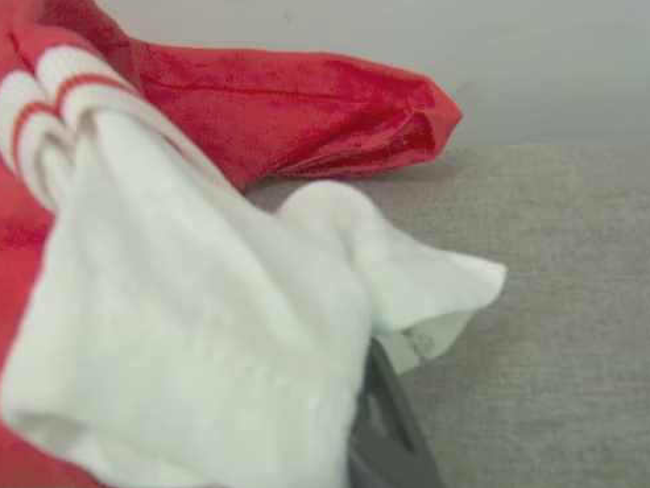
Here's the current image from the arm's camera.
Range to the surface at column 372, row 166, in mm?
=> 220 mm
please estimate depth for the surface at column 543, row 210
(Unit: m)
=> 0.199 m
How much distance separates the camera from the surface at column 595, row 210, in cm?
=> 19.6 cm
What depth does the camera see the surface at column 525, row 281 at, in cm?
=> 18.0 cm
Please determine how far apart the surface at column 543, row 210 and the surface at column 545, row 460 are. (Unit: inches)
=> 3.3 in
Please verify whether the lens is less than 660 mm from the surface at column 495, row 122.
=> Yes
